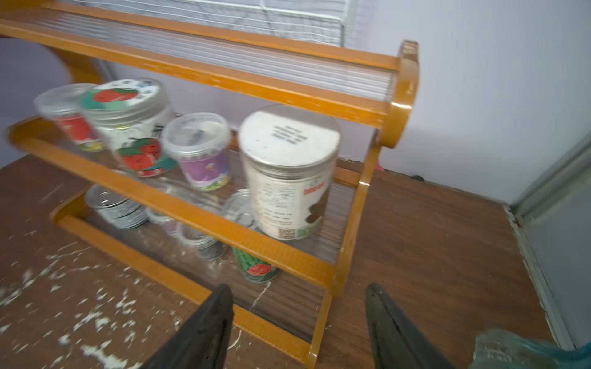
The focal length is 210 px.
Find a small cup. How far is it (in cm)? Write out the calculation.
Location: (195, 136)
Endpoints: (196, 113), (196, 188)
Size in the image = 188 - 113 = 75 px
True size ≈ 8.4 cm
Distance = focal length × true size / size in the image = 210 × 8.4 / 75 = 23.5 cm
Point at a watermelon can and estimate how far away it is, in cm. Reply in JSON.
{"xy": [259, 272], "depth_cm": 29.2}
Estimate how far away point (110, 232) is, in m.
0.380
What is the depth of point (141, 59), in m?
0.160
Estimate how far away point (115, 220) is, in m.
0.343
